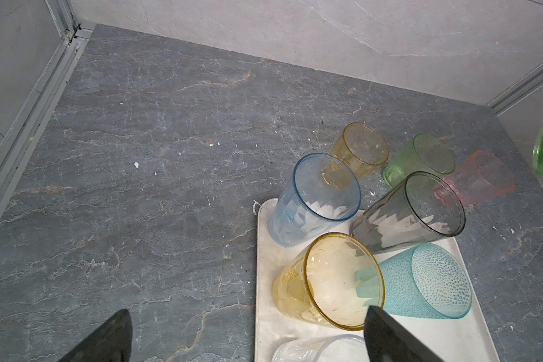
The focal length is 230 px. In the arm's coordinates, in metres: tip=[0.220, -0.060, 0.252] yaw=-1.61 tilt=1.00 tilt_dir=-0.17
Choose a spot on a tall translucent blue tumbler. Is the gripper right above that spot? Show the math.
Tall translucent blue tumbler: at (299, 221)
Spot straight below the gripper: (210, 331)
Gap right in the picture ≈ 0.091 m
Gap up in the picture ≈ 0.105 m
Picture right, in the arm's axes = (cos(yaw), sin(yaw)) = (cos(-1.61), sin(-1.61)) = (-0.039, -0.999)
Picture up, in the arm's axes = (-sin(yaw), cos(yaw)) = (0.999, -0.039)
Move = gap right × picture right + gap up × picture up = 0.091 × (-0.039, -0.999) + 0.105 × (0.999, -0.039) = (0.101, -0.095) m
New position = tip + move = (0.220, -0.060) + (0.101, -0.095) = (0.321, -0.155) m
Length of the move = √(0.101² + (-0.095)²) = 0.139 m
Lined up (within 0.02 m)? 0.139 ≥ 0.02, so no
